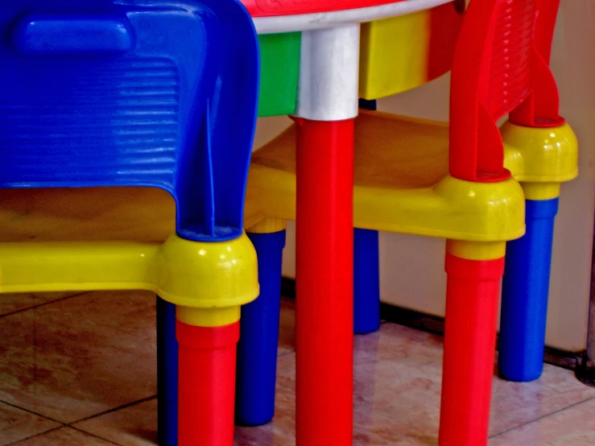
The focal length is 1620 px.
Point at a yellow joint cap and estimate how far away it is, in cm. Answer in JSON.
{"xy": [540, 153], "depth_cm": 161.6}
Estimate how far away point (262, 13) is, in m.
1.25
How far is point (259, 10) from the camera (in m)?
1.25
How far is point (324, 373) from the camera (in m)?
1.43
